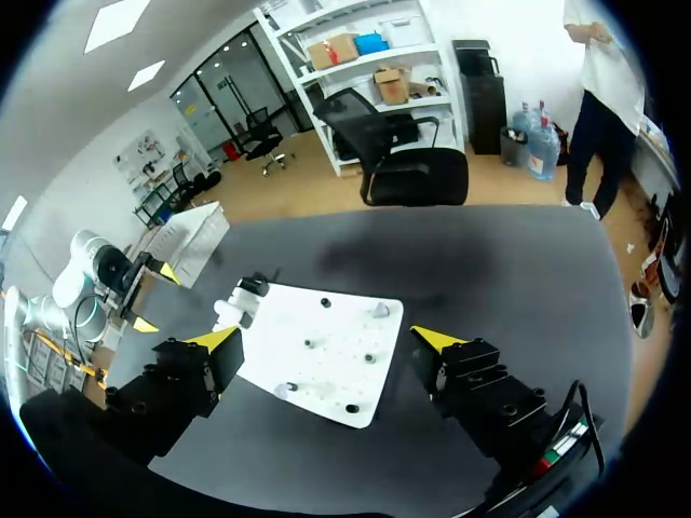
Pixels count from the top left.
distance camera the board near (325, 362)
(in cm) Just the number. 25.2
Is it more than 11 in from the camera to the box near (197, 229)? yes
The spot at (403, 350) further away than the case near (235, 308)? no
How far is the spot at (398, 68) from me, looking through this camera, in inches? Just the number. 45.5
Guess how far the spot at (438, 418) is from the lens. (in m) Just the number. 0.166
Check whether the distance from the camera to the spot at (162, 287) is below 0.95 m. yes
